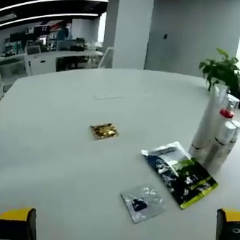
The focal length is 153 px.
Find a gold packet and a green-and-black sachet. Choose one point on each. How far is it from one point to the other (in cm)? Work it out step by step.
Gold packet: at (103, 131), depth ≈ 39.8 cm
Green-and-black sachet: at (180, 173), depth ≈ 30.2 cm
Offset in the image plane ≈ 19.8 cm
Depth offset = 39.8 − 30.2 = 9.6 cm
Total distance = √(offset in the image plane² + depth offset²) = √(19.8² + 9.6²) = 22.0 cm
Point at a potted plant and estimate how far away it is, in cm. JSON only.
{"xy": [223, 71], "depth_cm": 76.8}
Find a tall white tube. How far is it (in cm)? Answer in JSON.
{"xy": [208, 120], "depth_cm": 28.4}
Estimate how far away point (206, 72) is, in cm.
91.9
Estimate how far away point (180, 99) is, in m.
0.694
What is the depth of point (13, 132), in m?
0.352
